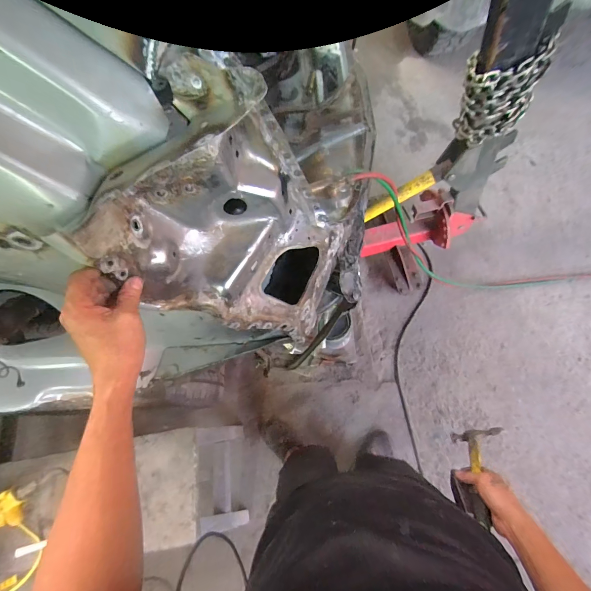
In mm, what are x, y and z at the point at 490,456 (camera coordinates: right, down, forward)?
(783, 648, 1183)

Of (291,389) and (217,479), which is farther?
(291,389)

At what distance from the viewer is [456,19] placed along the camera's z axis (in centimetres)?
153.1

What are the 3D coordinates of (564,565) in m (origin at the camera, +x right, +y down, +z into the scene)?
(0.356, 0.357, 0.386)

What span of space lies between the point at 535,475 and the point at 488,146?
122.2 centimetres

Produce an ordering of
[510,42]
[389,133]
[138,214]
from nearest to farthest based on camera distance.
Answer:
[138,214] < [510,42] < [389,133]

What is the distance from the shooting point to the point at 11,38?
250 mm

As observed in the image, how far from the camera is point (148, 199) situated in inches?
14.93

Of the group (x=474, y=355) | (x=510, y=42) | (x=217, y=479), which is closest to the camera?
(x=510, y=42)

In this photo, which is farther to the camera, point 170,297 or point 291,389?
point 291,389

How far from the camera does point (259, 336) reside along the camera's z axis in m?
0.693

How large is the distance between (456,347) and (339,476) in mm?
1074

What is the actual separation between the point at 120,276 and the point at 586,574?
5.696ft

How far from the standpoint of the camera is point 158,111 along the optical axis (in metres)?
0.325

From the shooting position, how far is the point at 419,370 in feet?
4.299

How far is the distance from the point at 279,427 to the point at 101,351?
1151mm

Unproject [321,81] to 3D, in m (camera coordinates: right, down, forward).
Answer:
(0.078, -0.646, 0.916)

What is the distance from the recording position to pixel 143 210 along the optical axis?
0.381 meters

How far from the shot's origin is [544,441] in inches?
45.36

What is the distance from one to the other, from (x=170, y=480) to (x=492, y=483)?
689 mm

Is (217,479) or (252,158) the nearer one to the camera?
(252,158)

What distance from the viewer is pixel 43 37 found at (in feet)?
0.859

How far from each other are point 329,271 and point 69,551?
60.9cm
